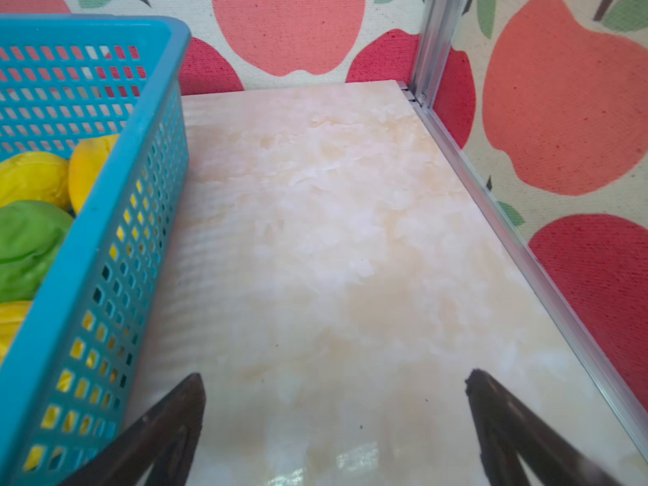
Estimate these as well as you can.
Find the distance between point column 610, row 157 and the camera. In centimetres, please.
21.4 centimetres.
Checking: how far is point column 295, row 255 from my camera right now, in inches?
8.9 inches.
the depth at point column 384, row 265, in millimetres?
223 millimetres.
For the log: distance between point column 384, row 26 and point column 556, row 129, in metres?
0.249 metres.
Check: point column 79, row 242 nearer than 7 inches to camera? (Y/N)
Y.
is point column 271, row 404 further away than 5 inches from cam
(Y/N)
Y.
